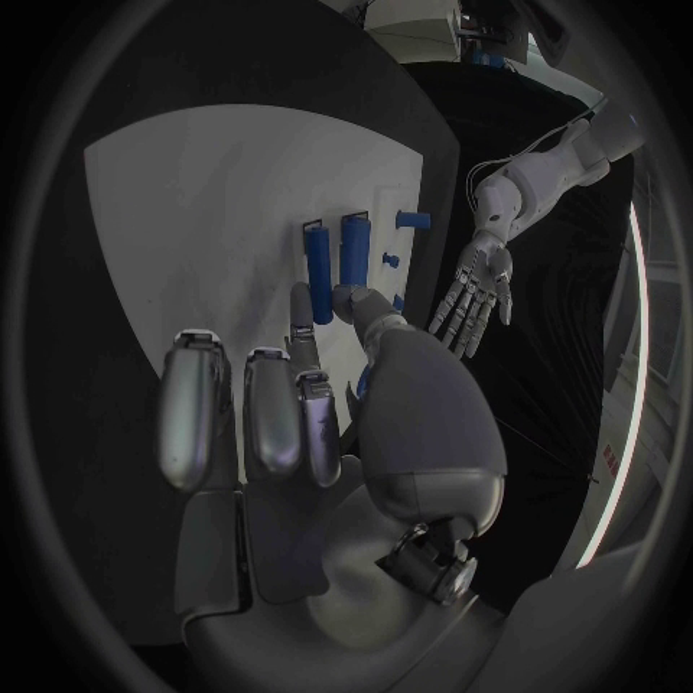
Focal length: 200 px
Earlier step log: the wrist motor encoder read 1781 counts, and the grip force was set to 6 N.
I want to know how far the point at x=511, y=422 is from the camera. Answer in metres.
Looks like 0.664 meters.
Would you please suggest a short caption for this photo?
Robot hand at work over a board
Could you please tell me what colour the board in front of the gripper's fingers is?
The board is a pale grey or off-white.
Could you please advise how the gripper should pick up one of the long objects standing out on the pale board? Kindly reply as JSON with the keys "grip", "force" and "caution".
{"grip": "pinch it across its narrow sides between thumb and finger", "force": "start gently and tighten only if it slips", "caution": "avoid knocking the similar object beside it"}
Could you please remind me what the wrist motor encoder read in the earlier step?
1781 counts
